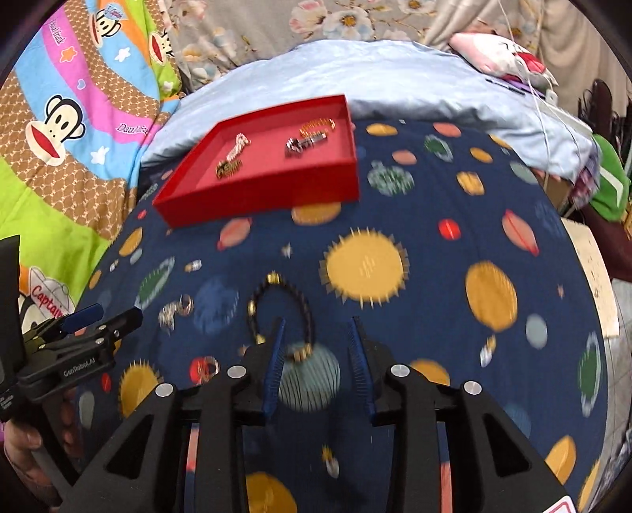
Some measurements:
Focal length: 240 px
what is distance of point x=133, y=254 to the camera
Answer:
about 27.2 cm
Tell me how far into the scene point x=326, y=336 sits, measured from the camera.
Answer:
about 16.6 cm
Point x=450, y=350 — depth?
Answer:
about 14.1 cm
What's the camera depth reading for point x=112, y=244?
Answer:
about 31.0 cm
